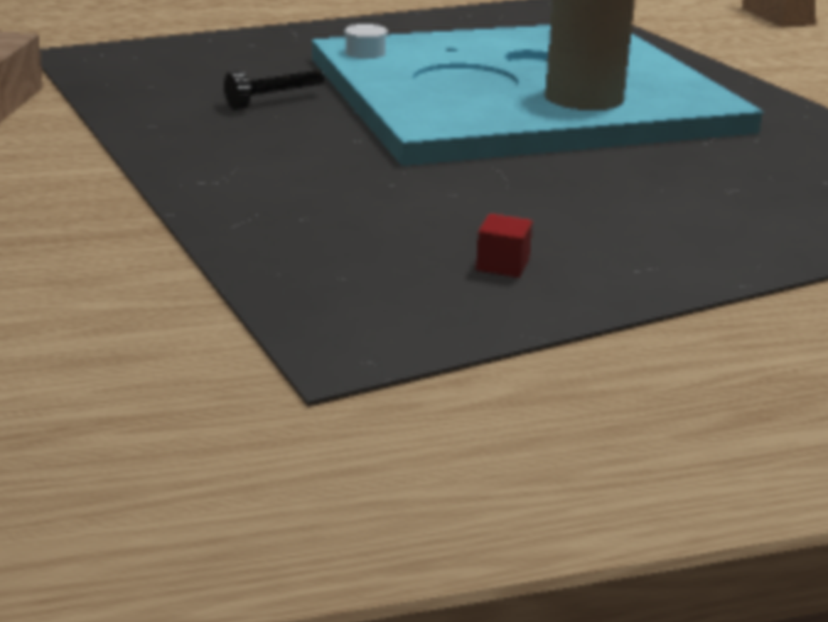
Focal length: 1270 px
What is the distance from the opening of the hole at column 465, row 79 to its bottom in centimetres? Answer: 0.3
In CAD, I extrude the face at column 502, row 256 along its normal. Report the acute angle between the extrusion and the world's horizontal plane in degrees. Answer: 0
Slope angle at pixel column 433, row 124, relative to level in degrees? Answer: 0
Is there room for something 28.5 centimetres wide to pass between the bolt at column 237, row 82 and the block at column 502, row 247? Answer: No
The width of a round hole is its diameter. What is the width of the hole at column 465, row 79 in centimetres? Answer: 5.5
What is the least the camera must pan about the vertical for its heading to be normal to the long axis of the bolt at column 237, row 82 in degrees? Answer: 33
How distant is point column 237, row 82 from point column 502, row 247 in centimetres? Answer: 20.6
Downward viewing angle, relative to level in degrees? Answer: 28
